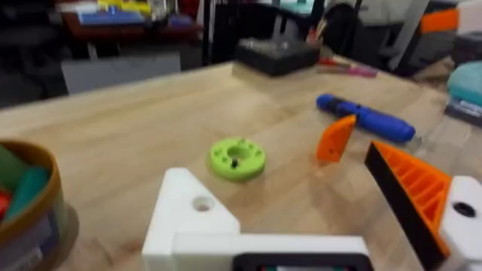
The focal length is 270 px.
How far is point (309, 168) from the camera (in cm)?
45.4
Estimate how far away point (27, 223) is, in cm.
21.9
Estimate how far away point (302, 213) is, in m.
0.372
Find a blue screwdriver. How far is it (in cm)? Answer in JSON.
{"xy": [384, 124], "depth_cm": 54.2}
